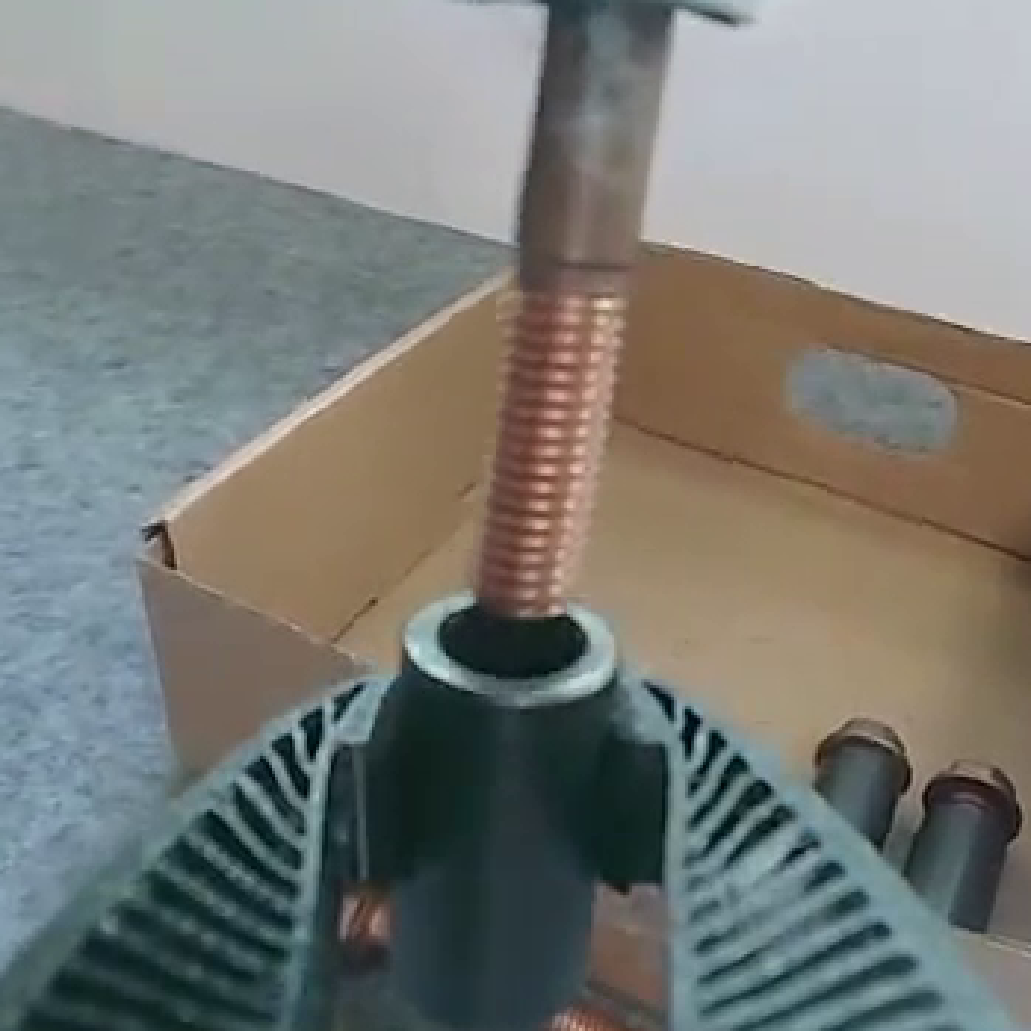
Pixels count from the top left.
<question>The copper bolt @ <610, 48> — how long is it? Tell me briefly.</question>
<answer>5.0 centimeters, roughly.</answer>
